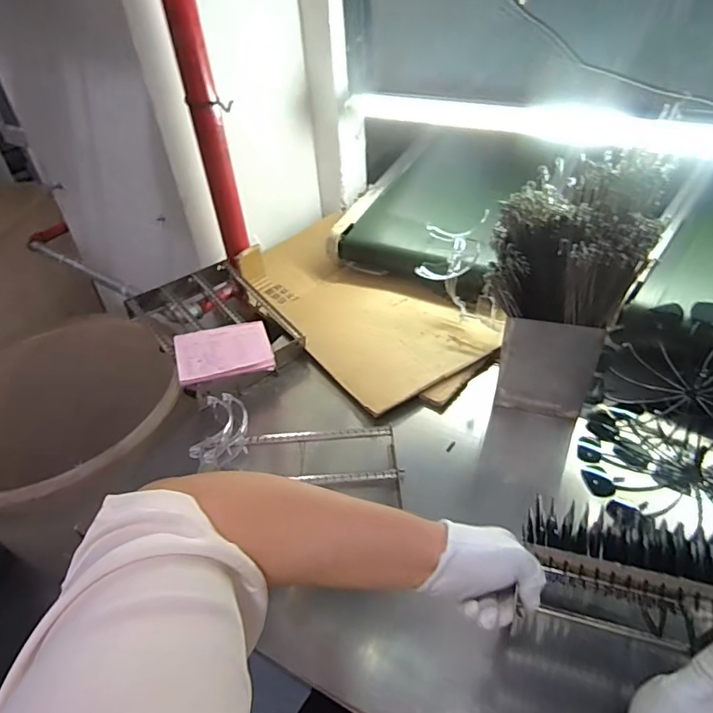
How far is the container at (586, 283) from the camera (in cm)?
78.1
